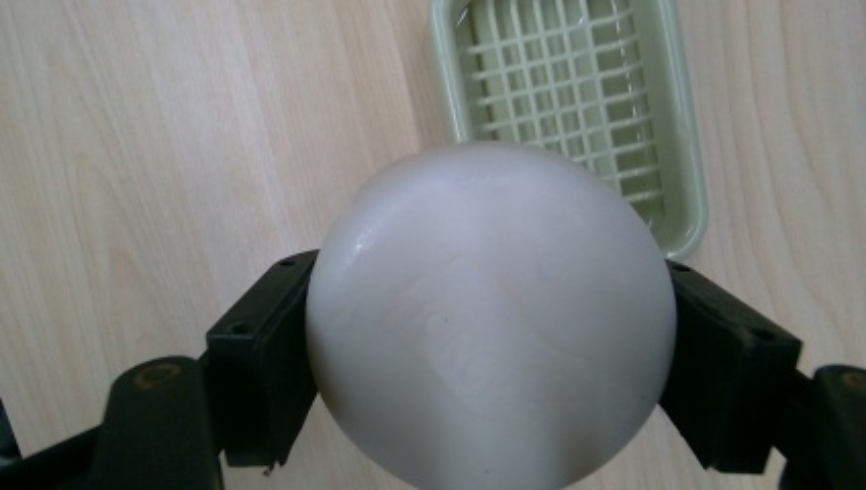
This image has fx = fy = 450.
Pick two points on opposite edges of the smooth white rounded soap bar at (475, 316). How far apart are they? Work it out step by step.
True span: about 5.9 cm
Edge pixels: (309, 316), (675, 316)
Apparent span = 675 - 309 = 366 px
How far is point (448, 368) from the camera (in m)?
0.066
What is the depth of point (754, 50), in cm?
18.3
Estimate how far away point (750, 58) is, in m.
0.183
